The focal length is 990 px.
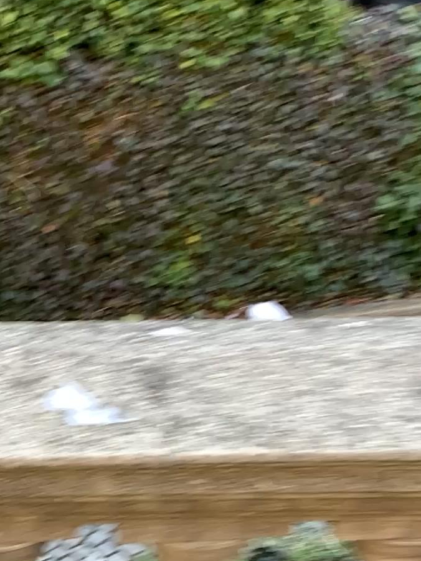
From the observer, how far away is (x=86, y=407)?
105 cm

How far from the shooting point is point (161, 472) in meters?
1.01

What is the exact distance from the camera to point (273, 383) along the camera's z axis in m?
1.11

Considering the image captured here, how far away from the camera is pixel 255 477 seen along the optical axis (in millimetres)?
1026

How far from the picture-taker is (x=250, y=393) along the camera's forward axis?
1.09 meters

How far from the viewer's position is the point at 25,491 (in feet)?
3.33
